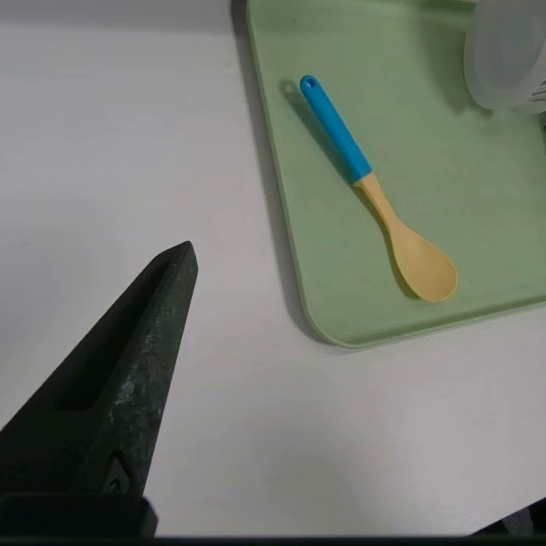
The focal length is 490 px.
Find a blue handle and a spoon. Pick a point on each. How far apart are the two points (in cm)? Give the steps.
Blue handle: pixel (313, 92), depth ≈ 33.0 cm
Spoon: pixel (428, 271), depth ≈ 35.6 cm
Offset in the image plane ≈ 14.7 cm
Depth offset = 35.6 - 33.0 = 2.6 cm
Straight-line distance = sqrt(offset in the image plane^2 + depth offset^2) = sqrt(14.7^2 + 2.6^2) = 14.9 cm
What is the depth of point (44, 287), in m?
0.26
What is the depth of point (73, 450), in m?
0.07
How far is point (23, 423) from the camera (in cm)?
7.1
